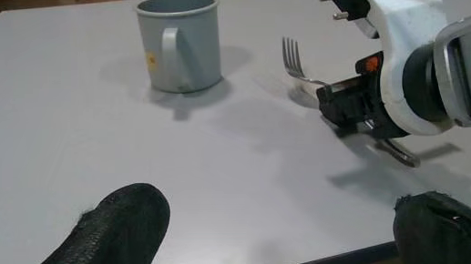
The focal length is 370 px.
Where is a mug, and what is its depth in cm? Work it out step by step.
Location: (178, 23)
Endpoints: (143, 44), (219, 41)
Apparent size = √((219 - 143)² + (44 - 41)²) = 76 px
True size ≈ 7.2 cm
Distance = focal length × true size / apparent size = 370 × 7.2 / 76 = 35.1 cm
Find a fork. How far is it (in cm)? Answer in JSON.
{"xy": [291, 58], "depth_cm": 42.4}
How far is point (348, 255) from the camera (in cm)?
21.1
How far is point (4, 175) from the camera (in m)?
0.277
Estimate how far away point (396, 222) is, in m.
0.100
